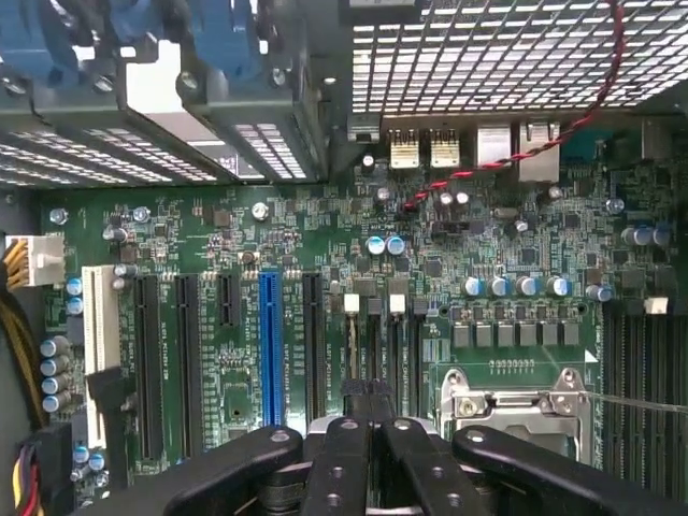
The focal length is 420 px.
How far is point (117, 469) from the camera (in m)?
0.203
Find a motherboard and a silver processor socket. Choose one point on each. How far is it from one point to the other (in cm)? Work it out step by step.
Motherboard: at (215, 215), depth ~ 20.7 cm
Silver processor socket: at (516, 404), depth ~ 20.4 cm
Difference across the image ~ 17.3 cm
Depth difference = 20.7 - 20.4 = 0.3 cm
Distance = sqrt(difference across the image**2 + depth difference**2) = sqrt(17.3**2 + 0.3**2) = 17.3 cm
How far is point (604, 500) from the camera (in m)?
0.077
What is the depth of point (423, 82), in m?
0.137
